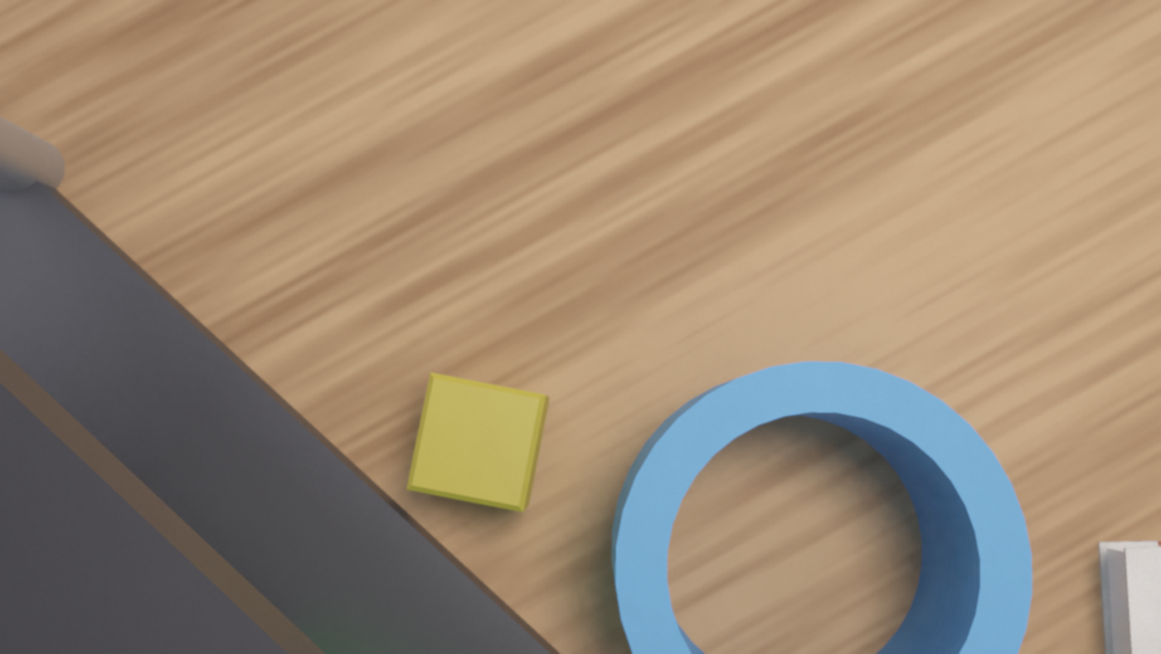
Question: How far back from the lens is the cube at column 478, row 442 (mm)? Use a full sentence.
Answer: The cube at column 478, row 442 sits 292 mm from the camera.

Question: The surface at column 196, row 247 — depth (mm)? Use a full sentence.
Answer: The camera depth at the surface at column 196, row 247 is 329 mm.

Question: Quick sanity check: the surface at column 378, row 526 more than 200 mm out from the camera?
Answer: Yes.

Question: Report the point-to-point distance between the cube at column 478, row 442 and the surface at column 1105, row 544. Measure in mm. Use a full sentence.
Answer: Measured point to point, the cube at column 478, row 442 and the surface at column 1105, row 544 are 180 mm apart.

